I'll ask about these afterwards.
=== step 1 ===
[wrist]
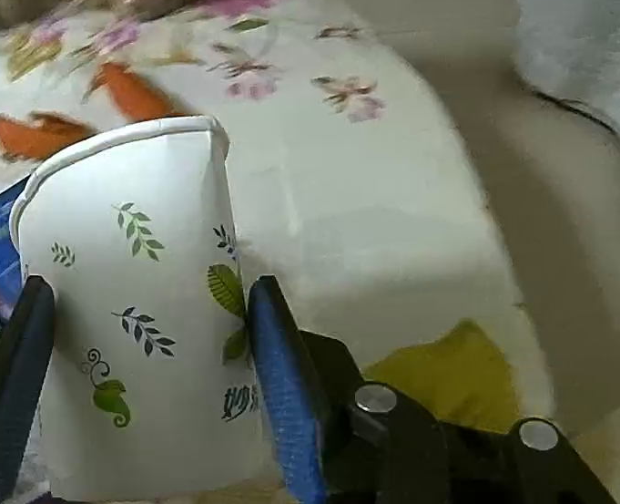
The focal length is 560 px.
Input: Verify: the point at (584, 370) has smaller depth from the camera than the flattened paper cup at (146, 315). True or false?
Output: false
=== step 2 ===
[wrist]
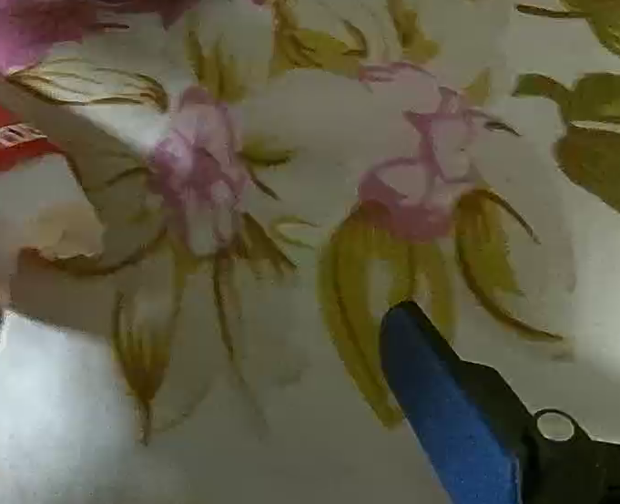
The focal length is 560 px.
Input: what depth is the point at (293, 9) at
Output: 15.0 centimeters
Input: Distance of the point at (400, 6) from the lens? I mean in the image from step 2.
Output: 15.0 centimeters
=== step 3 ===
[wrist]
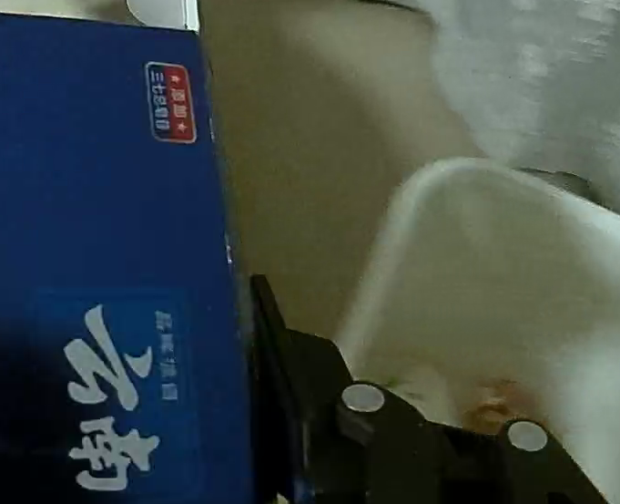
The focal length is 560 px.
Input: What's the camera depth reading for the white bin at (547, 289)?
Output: 33.1 centimeters
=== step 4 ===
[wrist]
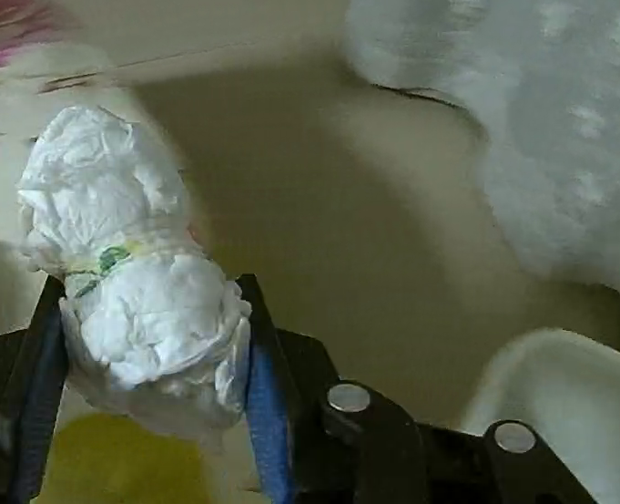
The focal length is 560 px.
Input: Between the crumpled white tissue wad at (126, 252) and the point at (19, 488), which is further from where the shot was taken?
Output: the crumpled white tissue wad at (126, 252)
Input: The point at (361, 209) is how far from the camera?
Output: 62.9 centimeters
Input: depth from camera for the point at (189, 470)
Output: 23.2 centimeters
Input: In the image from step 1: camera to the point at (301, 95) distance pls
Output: 33.9 centimeters
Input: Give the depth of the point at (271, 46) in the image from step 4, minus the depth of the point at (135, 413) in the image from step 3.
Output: 68.1 centimeters
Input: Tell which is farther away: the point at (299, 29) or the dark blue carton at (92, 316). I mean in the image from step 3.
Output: the point at (299, 29)
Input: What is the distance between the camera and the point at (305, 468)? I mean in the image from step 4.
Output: 7.3 centimeters
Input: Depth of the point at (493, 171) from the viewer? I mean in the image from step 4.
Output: 59.2 centimeters
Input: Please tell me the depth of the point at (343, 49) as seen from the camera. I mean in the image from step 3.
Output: 65.4 centimeters
